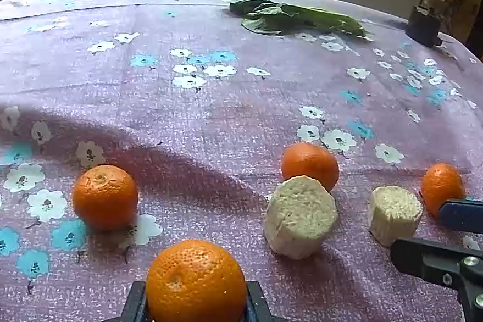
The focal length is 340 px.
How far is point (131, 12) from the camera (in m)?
0.39
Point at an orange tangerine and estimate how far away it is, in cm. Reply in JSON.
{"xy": [195, 289], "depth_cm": 10.3}
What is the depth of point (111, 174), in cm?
16.7
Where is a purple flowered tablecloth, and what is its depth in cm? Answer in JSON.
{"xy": [197, 96], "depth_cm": 25.7}
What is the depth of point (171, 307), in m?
0.10
